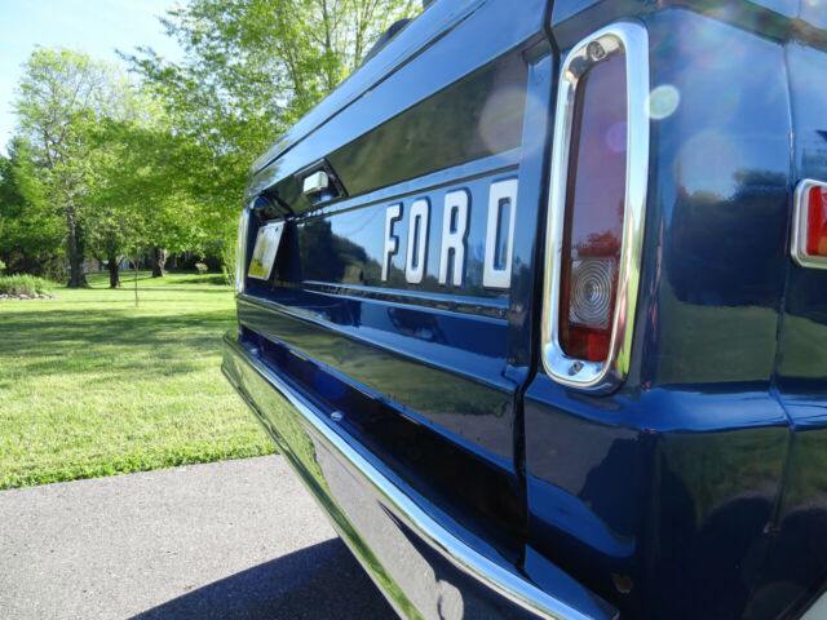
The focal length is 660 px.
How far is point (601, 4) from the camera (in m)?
0.532
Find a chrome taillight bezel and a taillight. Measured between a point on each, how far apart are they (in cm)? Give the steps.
Chrome taillight bezel: at (632, 216), depth ≈ 50.9 cm
Taillight: at (597, 209), depth ≈ 54.7 cm
Difference across the image ≈ 1.9 cm
Depth difference = 54.7 − 50.9 = 3.8 cm
Total distance = √(difference across the image² + depth difference²) = √(1.9² + 3.8²) = 4.2 cm
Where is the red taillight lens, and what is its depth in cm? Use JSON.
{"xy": [593, 213], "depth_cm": 55.0}
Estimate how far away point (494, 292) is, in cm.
68.6
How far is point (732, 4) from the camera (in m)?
0.505
